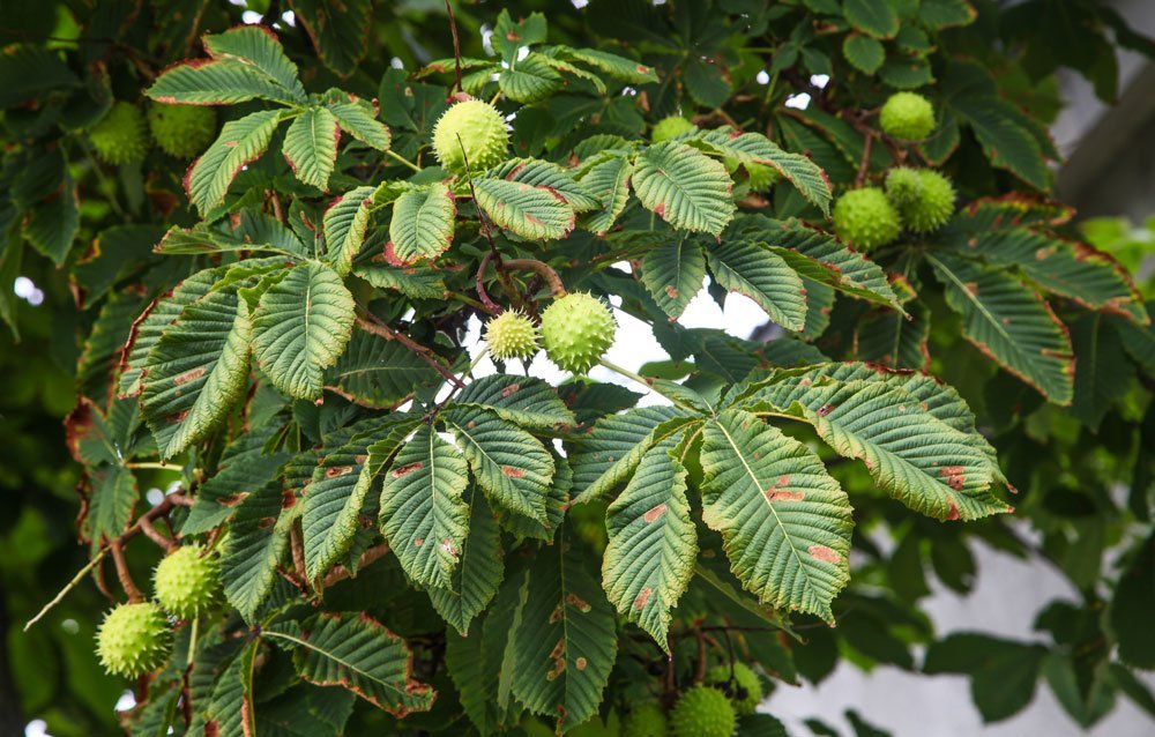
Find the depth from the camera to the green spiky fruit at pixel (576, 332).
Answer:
Close to 102.4 cm.
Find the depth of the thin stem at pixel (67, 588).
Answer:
Close to 114.9 cm.
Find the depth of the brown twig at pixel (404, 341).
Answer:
Close to 108.6 cm.
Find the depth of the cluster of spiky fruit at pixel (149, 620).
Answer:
Close to 115.8 cm.
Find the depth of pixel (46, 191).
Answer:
Close to 140.1 cm.
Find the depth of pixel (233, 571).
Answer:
Close to 107.0 cm.
